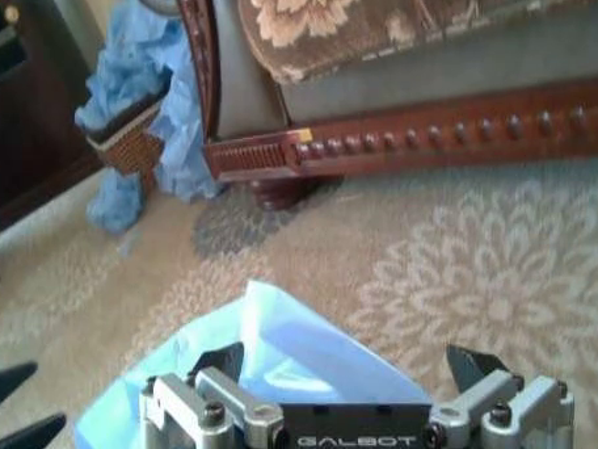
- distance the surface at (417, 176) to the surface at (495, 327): 343 millimeters.
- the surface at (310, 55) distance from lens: 627 millimeters.
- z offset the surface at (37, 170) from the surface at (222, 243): 938 millimeters.
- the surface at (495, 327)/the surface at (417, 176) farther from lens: The surface at (417, 176).
